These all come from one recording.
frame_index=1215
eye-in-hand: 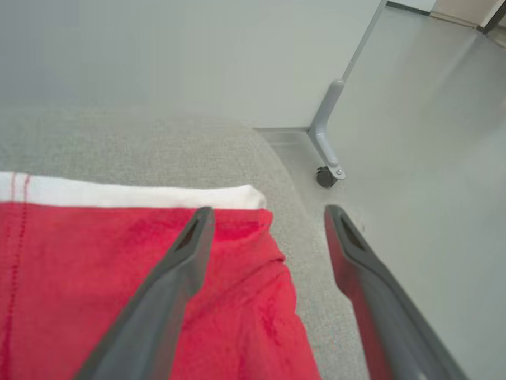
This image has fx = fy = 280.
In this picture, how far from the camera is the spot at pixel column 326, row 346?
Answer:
The spot at pixel column 326, row 346 is at a depth of 7.1 in.
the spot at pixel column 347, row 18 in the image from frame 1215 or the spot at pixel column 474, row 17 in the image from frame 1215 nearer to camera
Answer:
Between the spot at pixel column 347, row 18 in the image from frame 1215 and the spot at pixel column 474, row 17 in the image from frame 1215, the lens is nearest to the spot at pixel column 347, row 18 in the image from frame 1215.
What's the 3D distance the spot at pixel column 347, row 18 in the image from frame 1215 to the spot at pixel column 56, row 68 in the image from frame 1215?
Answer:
A string stretched from the spot at pixel column 347, row 18 in the image from frame 1215 to the spot at pixel column 56, row 68 in the image from frame 1215 would measure 24.6 in.
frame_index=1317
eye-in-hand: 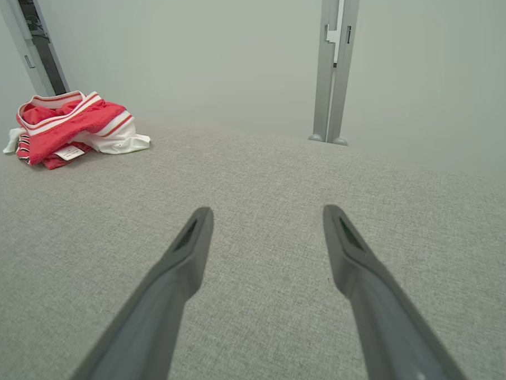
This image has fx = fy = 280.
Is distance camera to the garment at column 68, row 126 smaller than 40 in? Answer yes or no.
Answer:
yes
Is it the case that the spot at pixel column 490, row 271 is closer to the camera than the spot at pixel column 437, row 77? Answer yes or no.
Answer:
yes
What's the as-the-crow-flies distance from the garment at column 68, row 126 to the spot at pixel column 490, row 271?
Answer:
The direct distance between the garment at column 68, row 126 and the spot at pixel column 490, row 271 works out to 19.7 in.
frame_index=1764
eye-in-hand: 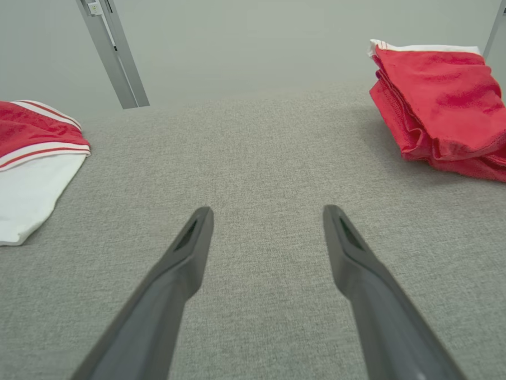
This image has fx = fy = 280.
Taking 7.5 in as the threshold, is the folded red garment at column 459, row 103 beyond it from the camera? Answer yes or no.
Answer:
yes
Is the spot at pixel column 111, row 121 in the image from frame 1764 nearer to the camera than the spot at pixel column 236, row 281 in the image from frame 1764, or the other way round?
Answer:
Of the two, the spot at pixel column 236, row 281 in the image from frame 1764 and the spot at pixel column 111, row 121 in the image from frame 1764, the one nearest the camera is the spot at pixel column 236, row 281 in the image from frame 1764.
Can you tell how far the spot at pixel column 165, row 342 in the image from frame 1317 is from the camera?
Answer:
The camera is separated from the spot at pixel column 165, row 342 in the image from frame 1317 by 2.6 in.
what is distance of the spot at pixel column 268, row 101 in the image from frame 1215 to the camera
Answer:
The z-distance from the camera to the spot at pixel column 268, row 101 in the image from frame 1215 is 29.6 in.
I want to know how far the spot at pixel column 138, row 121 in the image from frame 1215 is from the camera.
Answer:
The distance from the camera to the spot at pixel column 138, row 121 in the image from frame 1215 comes out to 10.2 in.
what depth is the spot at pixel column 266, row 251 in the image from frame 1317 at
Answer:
The image puts the spot at pixel column 266, row 251 in the image from frame 1317 at a depth of 9.1 in.
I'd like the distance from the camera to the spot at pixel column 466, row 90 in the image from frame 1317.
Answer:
The distance between the lens and the spot at pixel column 466, row 90 in the image from frame 1317 is 22.4 in.
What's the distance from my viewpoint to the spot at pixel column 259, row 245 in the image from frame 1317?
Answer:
The range from the camera to the spot at pixel column 259, row 245 in the image from frame 1317 is 9.3 in.
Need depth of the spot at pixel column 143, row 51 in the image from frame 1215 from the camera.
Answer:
The distance from the camera to the spot at pixel column 143, row 51 in the image from frame 1215 is 21.6 in.
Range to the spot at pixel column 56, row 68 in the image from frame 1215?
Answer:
From where the picture was taken, the spot at pixel column 56, row 68 in the image from frame 1215 is about 20.6 in away.
